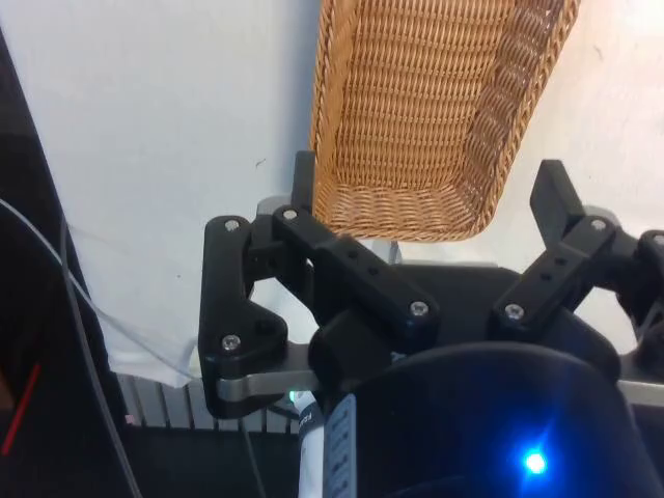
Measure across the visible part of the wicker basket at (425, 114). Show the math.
True size ≈ 18.7 cm
Opposite edges: (313, 121), (529, 121)
Size in pixels = 529 − 313 = 216 px
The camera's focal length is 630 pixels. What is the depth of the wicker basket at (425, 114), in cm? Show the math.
Distance from the camera = focal length × true size / size in pixels = 630 × 18.7 / 216 = 54.5 cm
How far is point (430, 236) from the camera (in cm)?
62.9
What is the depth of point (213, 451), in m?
1.069
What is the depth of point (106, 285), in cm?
81.0
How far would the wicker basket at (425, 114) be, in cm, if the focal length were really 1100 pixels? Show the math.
Distance from the camera = focal length × true size / size in pixels = 1100 × 18.7 / 216 = 95.2 cm
